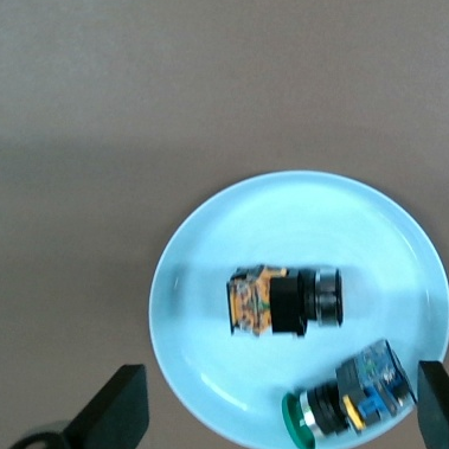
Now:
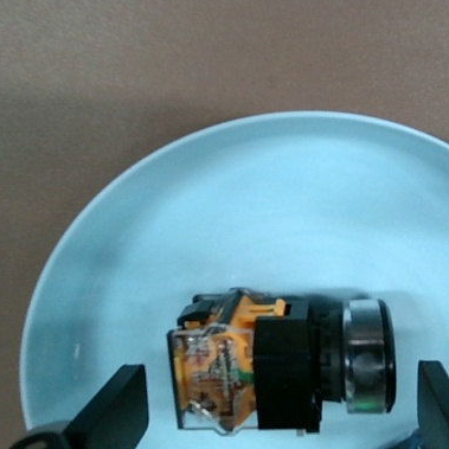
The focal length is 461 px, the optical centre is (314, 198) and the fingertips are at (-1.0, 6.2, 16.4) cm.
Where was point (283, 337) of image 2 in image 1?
[284, 286]
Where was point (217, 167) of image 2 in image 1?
[251, 198]
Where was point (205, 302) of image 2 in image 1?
[244, 270]
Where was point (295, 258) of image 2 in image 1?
[292, 246]
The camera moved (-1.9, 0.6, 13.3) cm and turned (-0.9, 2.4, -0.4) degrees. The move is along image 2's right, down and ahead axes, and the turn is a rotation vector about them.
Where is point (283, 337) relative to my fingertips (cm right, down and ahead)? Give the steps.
Match in image 1: (284, 286)
Lens distortion: small
With the camera's turn undone = (284, 286) rotated by (0.9, -2.4, 0.4) degrees = (264, 279)
Disparity in y = 279 - 337 = -58 px
Pixels from centre = 279 - 198 = 81 px
Depth = (focal length * move down - pixels from centre * move ahead) / disparity = (461 * 0.6 - 81 * 13.3) / (-58) = (276.6 - 1077.3) / (-58) = -800.7 / (-58) = 13.8 cm
Right of the camera = (x - centre x) * depth / focal length = (283 - 314) * 13.8 / 461 = -0.9 cm
Down from the camera = (y - centre y) * depth / focal length = (337 - 198) * 13.8 / 461 = 4.2 cm
From the fingertips = (right, down, depth) - fingertips = (-0.9, 4.2, 13.8) - (-1.0, 6.2, 16.4) = (0.1, -2.0, -2.6) cm
Between the fingers? no
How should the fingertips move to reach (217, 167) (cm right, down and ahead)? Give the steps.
Match in image 1: (251, 198)
Lens distortion: small, but the parallax is too slight for a reliable depth
Depth by eye ≈ 14.9 cm
Right of the camera = (x - centre x) * depth / focal length = (217 - 314) * 14.9 / 461 = -3.1 cm
Down from the camera = (y - centre y) * depth / focal length = (167 - 198) * 14.9 / 461 = -1.0 cm
From the fingertips = (right, down, depth) - fingertips = (-3.1, -1.0, 14.9) - (-1.0, 6.2, 16.4) = (-2.1, -7.2, -1.5) cm
Between the fingers? no
